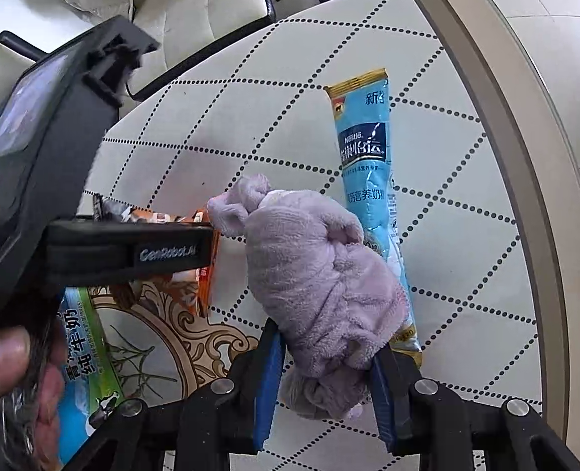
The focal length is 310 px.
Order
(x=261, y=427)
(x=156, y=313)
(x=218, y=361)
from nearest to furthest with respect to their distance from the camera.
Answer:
(x=261, y=427) → (x=218, y=361) → (x=156, y=313)

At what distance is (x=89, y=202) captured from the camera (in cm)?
28.5

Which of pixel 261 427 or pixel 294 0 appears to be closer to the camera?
pixel 261 427

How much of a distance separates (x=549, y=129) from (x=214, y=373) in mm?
312

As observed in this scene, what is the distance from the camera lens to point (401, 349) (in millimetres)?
160

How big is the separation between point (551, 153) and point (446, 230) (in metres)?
0.095

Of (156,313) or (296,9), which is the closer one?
(156,313)

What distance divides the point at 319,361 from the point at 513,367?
0.156 meters

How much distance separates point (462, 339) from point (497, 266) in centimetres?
5.2

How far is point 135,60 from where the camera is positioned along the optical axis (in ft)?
0.305

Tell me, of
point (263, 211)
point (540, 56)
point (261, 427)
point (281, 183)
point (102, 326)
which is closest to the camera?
point (261, 427)

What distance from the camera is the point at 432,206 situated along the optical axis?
0.569ft

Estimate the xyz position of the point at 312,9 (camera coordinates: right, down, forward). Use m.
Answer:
(0.012, -0.178, 0.195)

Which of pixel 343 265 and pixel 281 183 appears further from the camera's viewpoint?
pixel 281 183

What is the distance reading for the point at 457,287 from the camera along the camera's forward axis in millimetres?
169

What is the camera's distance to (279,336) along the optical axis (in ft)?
0.335

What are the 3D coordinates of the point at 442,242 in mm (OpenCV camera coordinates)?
(92, 3, 172)

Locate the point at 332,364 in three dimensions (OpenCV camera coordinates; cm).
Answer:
(1.4, 4.5, 10.0)

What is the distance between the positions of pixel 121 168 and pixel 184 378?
0.672ft

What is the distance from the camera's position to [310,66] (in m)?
0.198

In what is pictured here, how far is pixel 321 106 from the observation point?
19.6 cm

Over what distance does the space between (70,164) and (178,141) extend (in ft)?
0.570

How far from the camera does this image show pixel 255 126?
21.3cm
